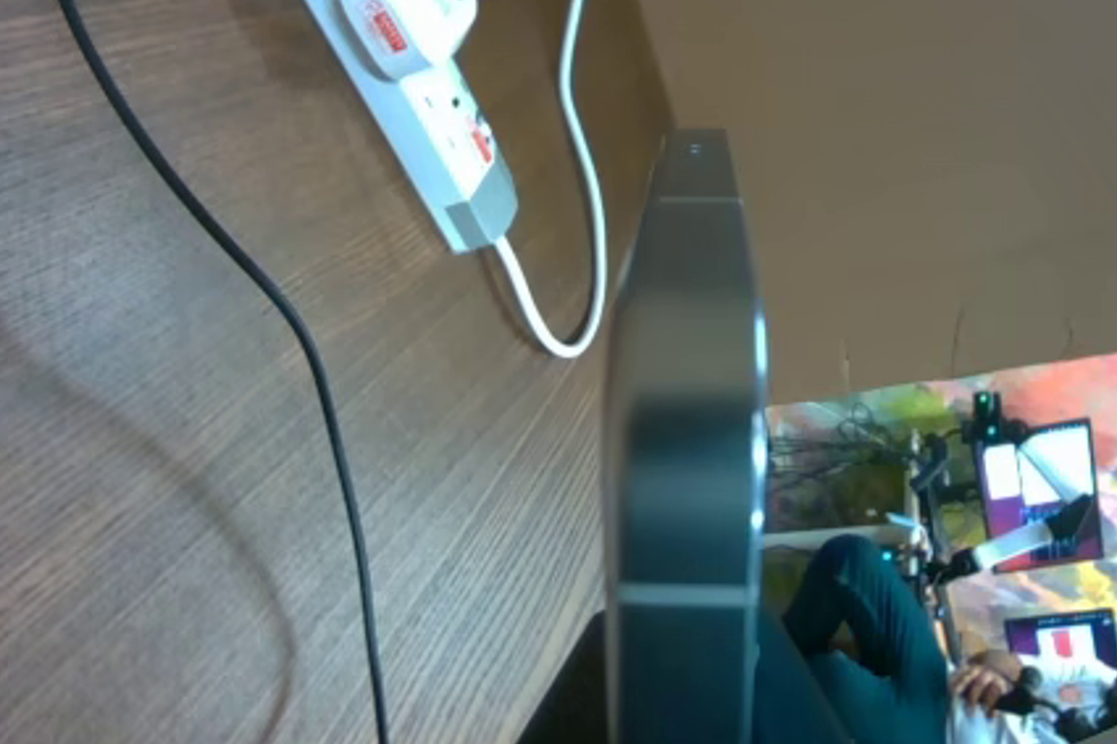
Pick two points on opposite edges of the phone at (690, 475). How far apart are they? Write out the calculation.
True size ~ 1.0 cm
Endpoints: (611, 475), (763, 475)
Size in pixels = 763 - 611 = 152 px
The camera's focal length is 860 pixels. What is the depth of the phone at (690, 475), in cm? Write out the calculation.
Depth = focal length * true size / size in pixels = 860 * 1.0 / 152 = 5.7 cm
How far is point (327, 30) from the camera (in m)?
0.384
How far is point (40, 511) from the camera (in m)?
0.249
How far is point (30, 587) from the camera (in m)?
0.243
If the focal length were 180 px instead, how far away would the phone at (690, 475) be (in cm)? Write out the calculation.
Depth = focal length * true size / size in pixels = 180 * 1.0 / 152 = 1.2 cm
